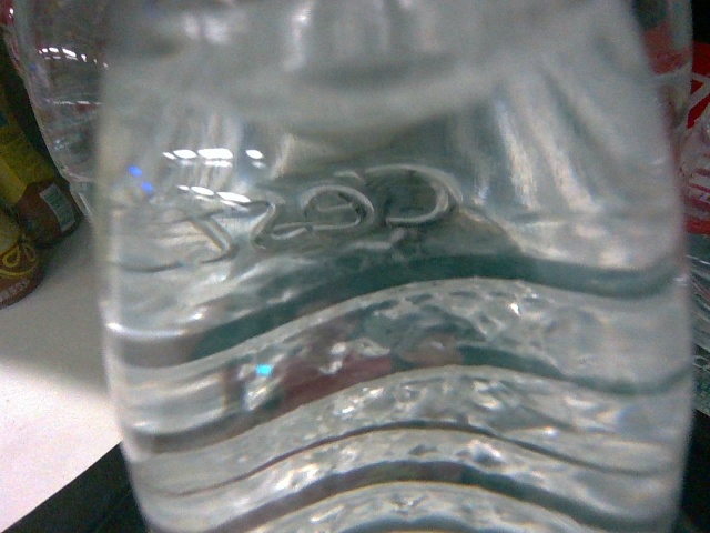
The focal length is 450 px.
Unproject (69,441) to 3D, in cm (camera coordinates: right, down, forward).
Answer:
(-14.9, 8.3, 22.6)

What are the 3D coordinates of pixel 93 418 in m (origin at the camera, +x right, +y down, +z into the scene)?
(-0.142, 0.074, 0.234)

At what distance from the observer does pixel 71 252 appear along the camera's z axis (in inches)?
13.86

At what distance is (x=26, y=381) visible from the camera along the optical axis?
25.8 cm

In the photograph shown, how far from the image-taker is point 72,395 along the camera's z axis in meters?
0.247

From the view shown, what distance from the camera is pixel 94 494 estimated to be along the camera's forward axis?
0.212ft

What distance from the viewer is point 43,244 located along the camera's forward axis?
12.98 inches

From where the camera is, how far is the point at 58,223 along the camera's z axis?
13.47 inches

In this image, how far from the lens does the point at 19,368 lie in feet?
0.877

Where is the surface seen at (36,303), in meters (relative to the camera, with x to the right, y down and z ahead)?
(-0.228, 0.018, 0.310)

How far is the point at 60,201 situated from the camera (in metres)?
0.345

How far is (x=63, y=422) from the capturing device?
0.771ft
